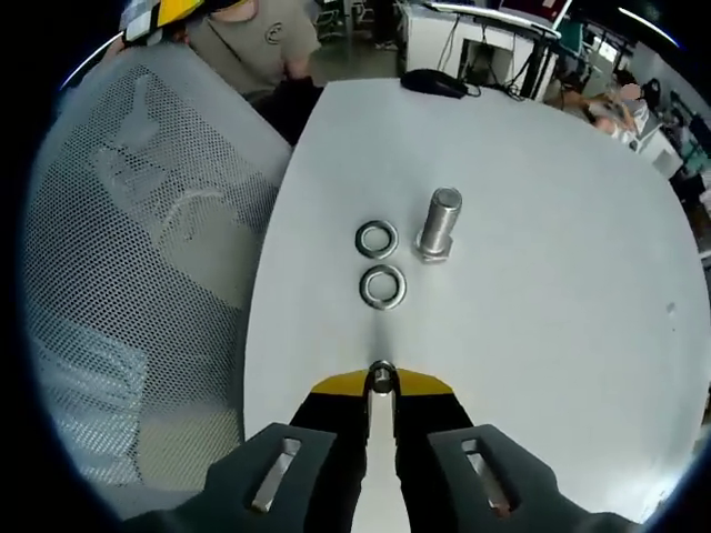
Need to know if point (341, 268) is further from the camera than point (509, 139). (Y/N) N
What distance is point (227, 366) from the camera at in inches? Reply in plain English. Around 7.2 inches.
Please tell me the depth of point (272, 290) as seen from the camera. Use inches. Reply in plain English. That's 7.3 inches.
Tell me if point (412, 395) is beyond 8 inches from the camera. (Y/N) N
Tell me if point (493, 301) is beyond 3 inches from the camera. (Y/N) Y
